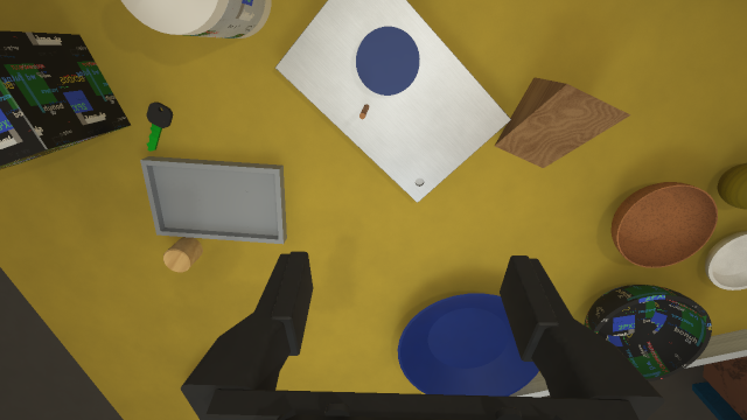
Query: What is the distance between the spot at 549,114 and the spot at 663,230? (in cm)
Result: 18.4
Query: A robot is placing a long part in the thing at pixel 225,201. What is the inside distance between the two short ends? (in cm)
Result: 12.0
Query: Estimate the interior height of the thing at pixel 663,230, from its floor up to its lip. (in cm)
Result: 2.6
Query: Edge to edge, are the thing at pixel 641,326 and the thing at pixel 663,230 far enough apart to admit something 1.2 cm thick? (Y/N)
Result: Y
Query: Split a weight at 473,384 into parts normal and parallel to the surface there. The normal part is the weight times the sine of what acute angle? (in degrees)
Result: 55
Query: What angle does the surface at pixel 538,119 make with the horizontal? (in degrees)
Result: 45
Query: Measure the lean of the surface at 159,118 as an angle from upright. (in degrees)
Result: 90
